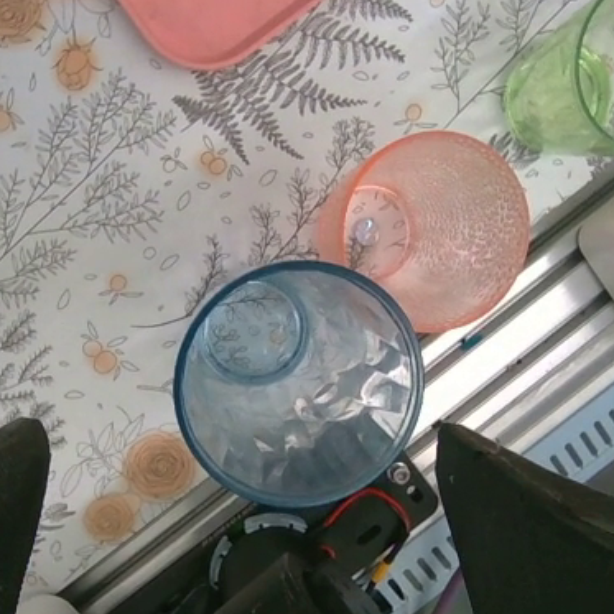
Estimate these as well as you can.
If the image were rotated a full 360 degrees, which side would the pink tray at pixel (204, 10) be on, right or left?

left

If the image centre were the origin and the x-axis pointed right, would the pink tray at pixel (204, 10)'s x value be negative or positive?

negative

